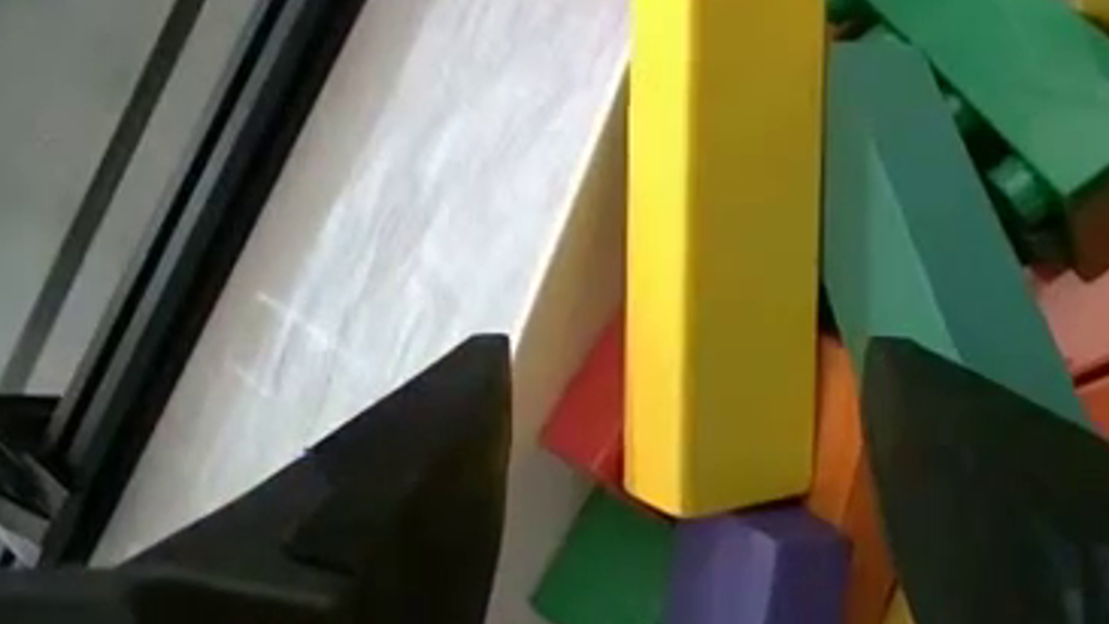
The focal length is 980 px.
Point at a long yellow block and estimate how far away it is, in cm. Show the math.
Pixel: (728, 22)
Endpoints: (627, 239), (815, 245)
Size in the image = √((815 - 627)² + (245 - 239)²) = 188 px
Physical size ≈ 2.7 cm
Depth = focal length × physical size / size in the image = 980 × 2.7 / 188 = 14.1 cm
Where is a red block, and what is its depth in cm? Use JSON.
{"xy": [586, 416], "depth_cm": 15.5}
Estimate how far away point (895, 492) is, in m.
0.10
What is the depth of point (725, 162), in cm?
13.6
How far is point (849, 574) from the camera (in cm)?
14.2
